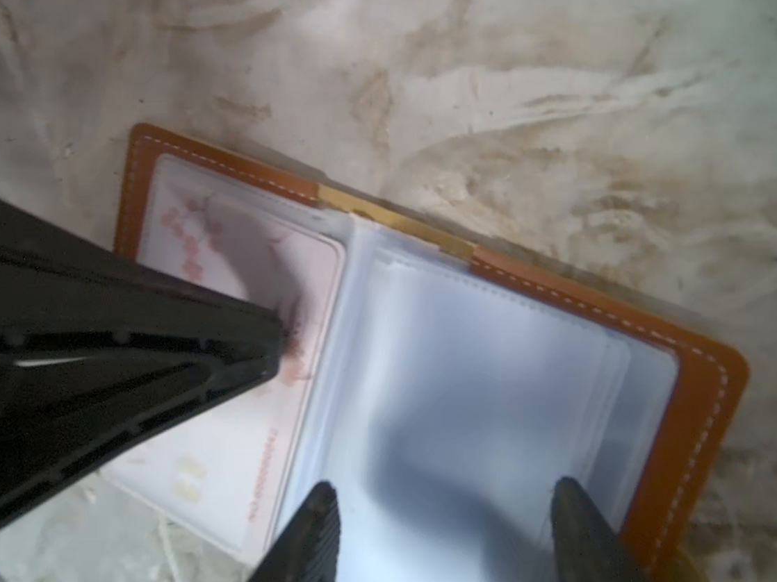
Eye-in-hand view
Under 100 mm from my fingertips to the pinkish blossom-print card near (208, 471)? Yes or no? Answer: yes
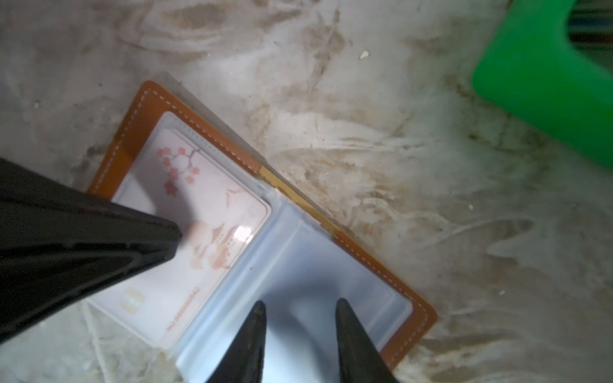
Under 100 mm from my fingertips to the pinkish blossom-print card near (175, 185)? Yes or no? Answer: yes
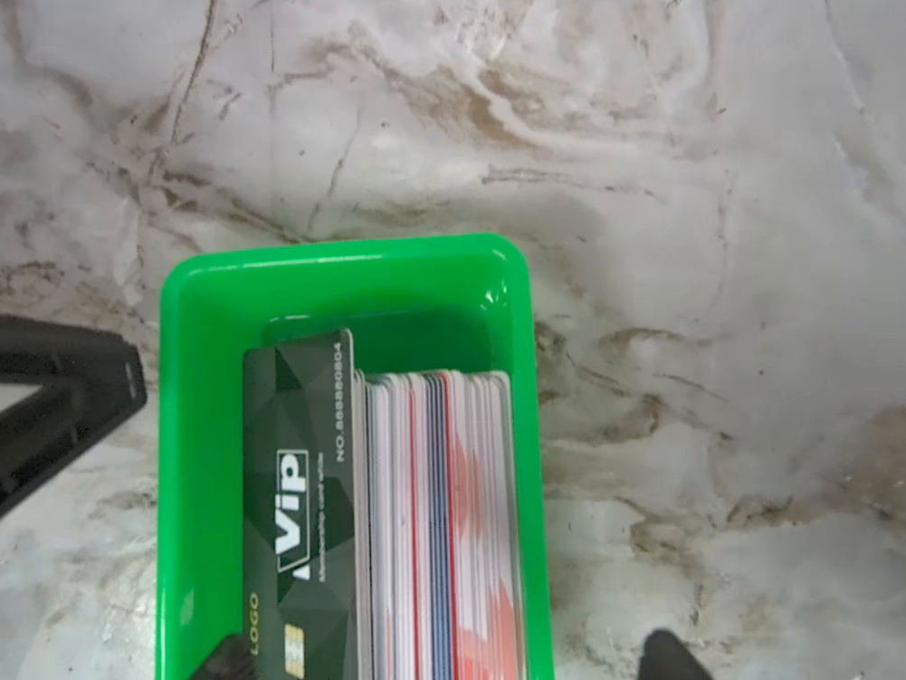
Under 60 mm from my fingertips to the green tray near (272, 296)? Yes or no? Answer: no
